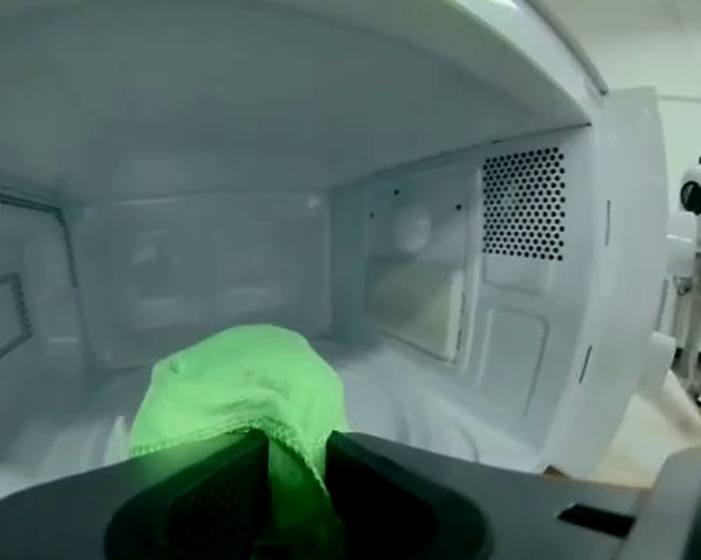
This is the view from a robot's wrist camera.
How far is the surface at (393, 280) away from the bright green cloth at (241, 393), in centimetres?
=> 17.7 centimetres
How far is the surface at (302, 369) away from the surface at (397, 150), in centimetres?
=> 16.1 centimetres
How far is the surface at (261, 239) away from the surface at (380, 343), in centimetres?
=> 16.7 centimetres
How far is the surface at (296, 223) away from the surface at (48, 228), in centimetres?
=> 25.0 centimetres
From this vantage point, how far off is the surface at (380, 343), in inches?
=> 10.4 inches
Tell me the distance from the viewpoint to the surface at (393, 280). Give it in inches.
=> 9.5 inches
